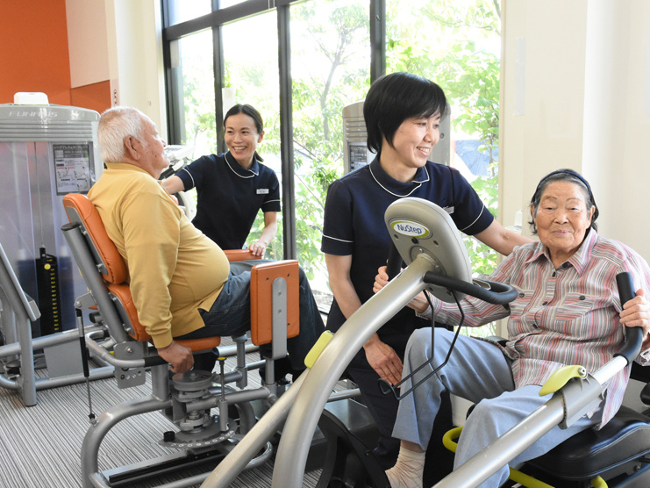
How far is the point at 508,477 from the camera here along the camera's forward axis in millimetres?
1515

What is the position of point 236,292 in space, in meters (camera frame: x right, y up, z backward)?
(-0.34, -0.18, -2.47)

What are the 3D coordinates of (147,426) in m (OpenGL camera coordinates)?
(-0.86, -0.89, -3.16)

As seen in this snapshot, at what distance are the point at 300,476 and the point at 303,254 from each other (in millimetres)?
3392

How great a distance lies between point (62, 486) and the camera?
255 cm

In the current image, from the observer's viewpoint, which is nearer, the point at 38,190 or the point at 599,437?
the point at 599,437

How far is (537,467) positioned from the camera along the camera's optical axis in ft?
5.19

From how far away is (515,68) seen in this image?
2451 millimetres

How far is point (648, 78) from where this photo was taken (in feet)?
6.91

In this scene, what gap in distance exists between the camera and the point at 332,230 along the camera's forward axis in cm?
190

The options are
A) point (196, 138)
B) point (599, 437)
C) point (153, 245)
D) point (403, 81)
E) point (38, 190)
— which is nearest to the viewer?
point (599, 437)

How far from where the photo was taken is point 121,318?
7.85 ft

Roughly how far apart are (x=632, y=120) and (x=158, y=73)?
4.71 meters

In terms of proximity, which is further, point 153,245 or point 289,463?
point 153,245

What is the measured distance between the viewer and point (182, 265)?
7.78 feet

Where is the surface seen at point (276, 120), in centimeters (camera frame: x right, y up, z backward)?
(-35, 90, -479)

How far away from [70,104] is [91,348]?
6.13 m

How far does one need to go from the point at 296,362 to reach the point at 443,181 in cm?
113

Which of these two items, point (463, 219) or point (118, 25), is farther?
point (118, 25)

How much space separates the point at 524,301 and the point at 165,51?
16.3 feet

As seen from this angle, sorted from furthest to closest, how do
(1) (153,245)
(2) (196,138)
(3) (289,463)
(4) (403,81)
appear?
(2) (196,138)
(1) (153,245)
(4) (403,81)
(3) (289,463)

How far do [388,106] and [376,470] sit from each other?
0.99 m

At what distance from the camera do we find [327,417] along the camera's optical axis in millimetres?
1562
